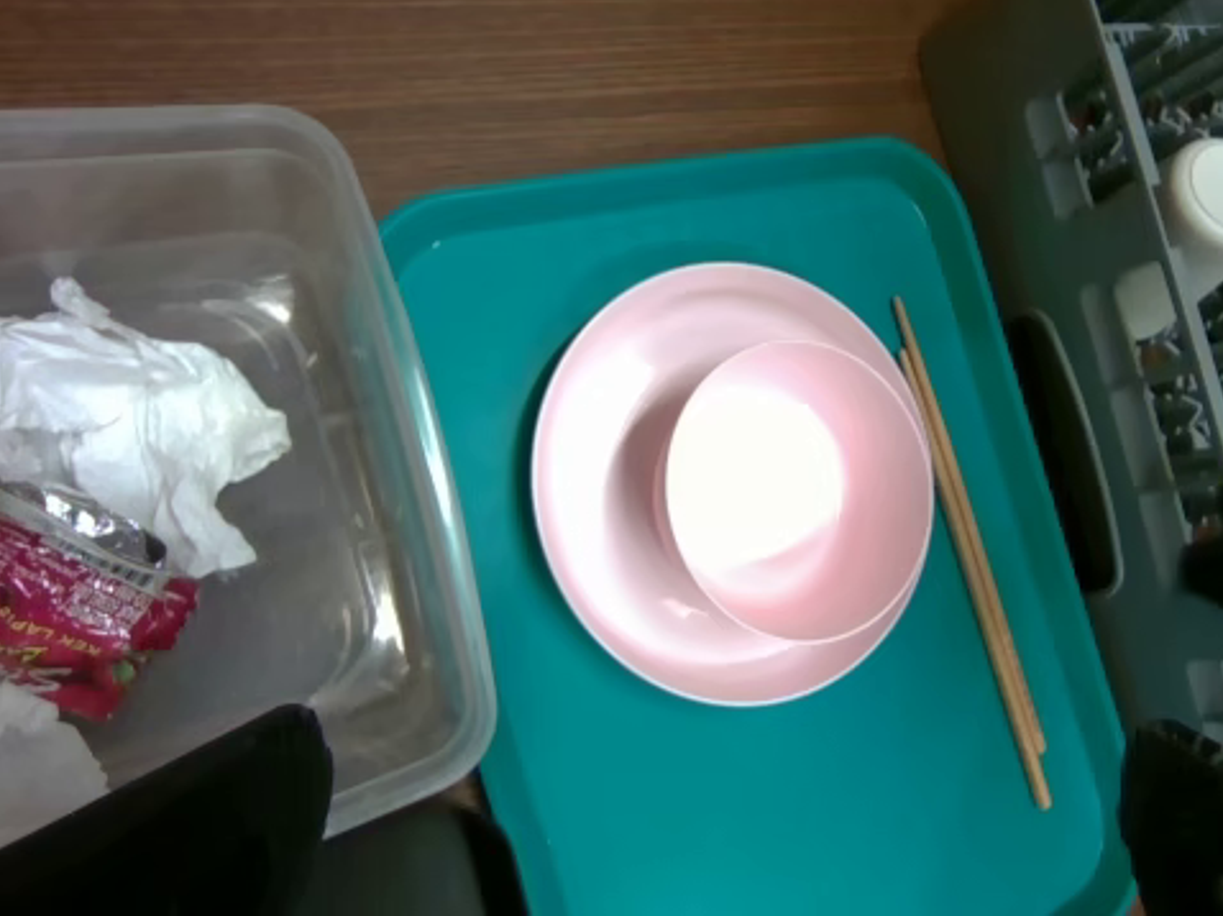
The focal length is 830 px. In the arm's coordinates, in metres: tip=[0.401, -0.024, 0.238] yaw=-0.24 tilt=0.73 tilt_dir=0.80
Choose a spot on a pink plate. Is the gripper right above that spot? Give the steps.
Pink plate: pixel (707, 310)
Going straight down, the gripper lands at: (503, 656)
Error right in the image ≈ 0.093 m
Error up in the image ≈ 0.138 m
Image right, in the arm's axes = (cos(yaw), sin(yaw)) = (cos(-0.24), sin(-0.24)) = (0.971, -0.238)
Image up, in the arm's axes = (-sin(yaw), cos(yaw)) = (0.238, 0.971)
Move = error right * image right + error up * image up = 0.093 * (0.971, -0.238) + 0.138 * (0.238, 0.971) = (0.123, 0.112) m
Goal = tip + move = (0.401, -0.024) + (0.123, 0.112) = (0.524, 0.088) m
Length of the move = sqrt(0.123^2 + 0.112^2) = 0.166 m
Lined up (within 0.02 m)? 0.166 >= 0.02, so no
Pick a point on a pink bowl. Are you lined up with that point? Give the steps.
Pink bowl: pixel (796, 466)
Going straight down, the gripper lands at: (503, 656)
Error right in the image ≈ 0.140 m
Error up in the image ≈ 0.073 m
Image right, in the arm's axes = (cos(yaw), sin(yaw)) = (cos(-0.24), sin(-0.24)) = (0.971, -0.238)
Image up, in the arm's axes = (-sin(yaw), cos(yaw)) = (0.238, 0.971)
Move = error right * image right + error up * image up = 0.140 * (0.971, -0.238) + 0.073 * (0.238, 0.971) = (0.153, 0.038) m
Goal = tip + move = (0.401, -0.024) + (0.153, 0.038) = (0.554, 0.014) m
Length of the move = sqrt(0.153^2 + 0.038^2) = 0.158 m
Lined up (within 0.02 m)? 0.158 >= 0.02, so no
